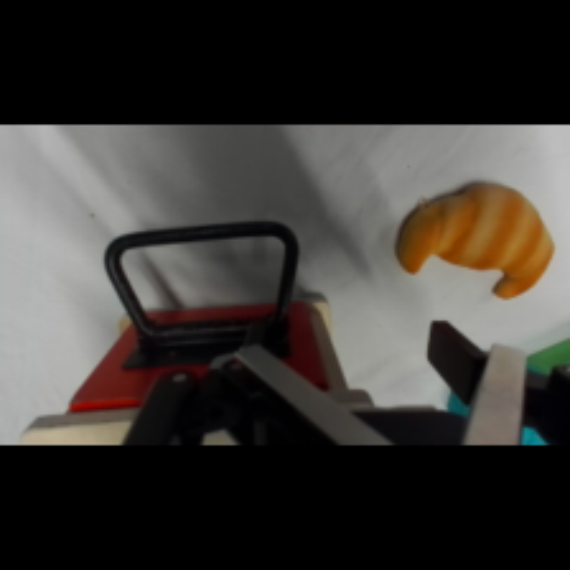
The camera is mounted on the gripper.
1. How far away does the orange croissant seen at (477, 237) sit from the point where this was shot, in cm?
20.2 cm
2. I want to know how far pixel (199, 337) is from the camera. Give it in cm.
18.3 cm
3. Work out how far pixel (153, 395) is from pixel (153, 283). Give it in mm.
144 mm
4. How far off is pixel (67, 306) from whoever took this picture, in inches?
8.8 in
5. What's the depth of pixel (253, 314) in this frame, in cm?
21.0 cm
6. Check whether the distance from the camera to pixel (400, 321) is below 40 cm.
yes
